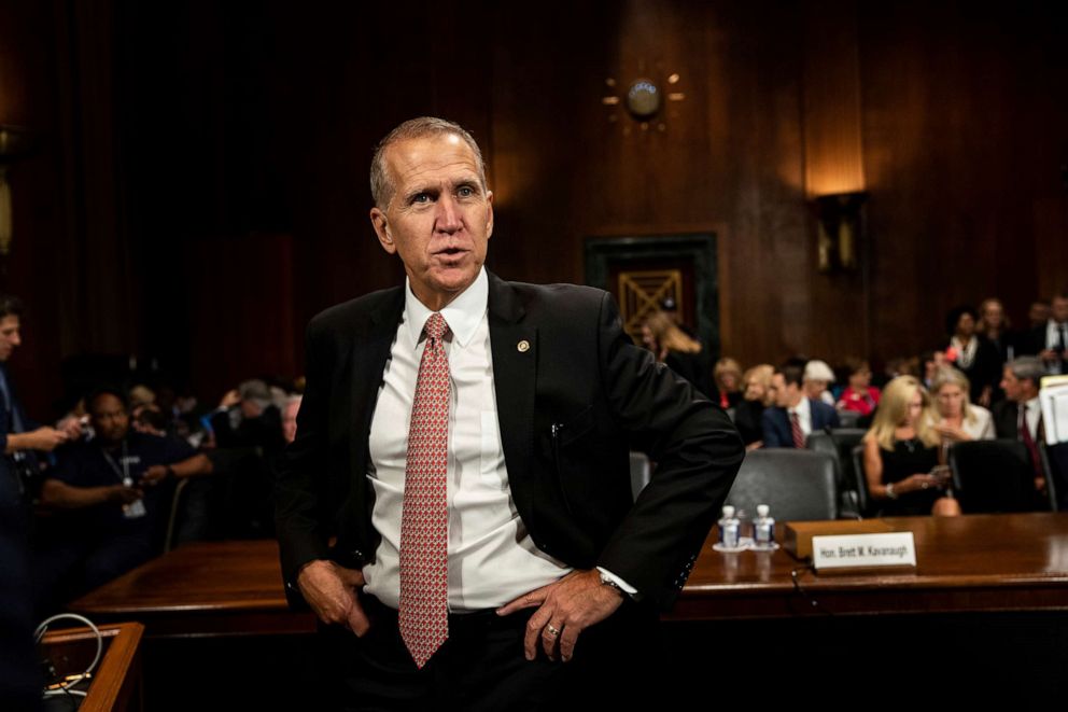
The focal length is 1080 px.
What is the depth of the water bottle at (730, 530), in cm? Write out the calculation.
Endpoints: (728, 504), (729, 551)
Actual size ~ 13.3 cm
Apparent size = sqrt((729 - 728)**2 + (551 - 504)**2) = 47 px
Depth = focal length * actual size / apparent size = 1080 * 13.3 / 47 = 305.6 cm
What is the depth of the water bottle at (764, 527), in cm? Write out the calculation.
Endpoints: (762, 504), (765, 550)
Actual size ~ 13.1 cm
Apparent size = sqrt((765 - 762)**2 + (550 - 504)**2) = 46 px
Depth = focal length * actual size / apparent size = 1080 * 13.1 / 46 = 307.6 cm
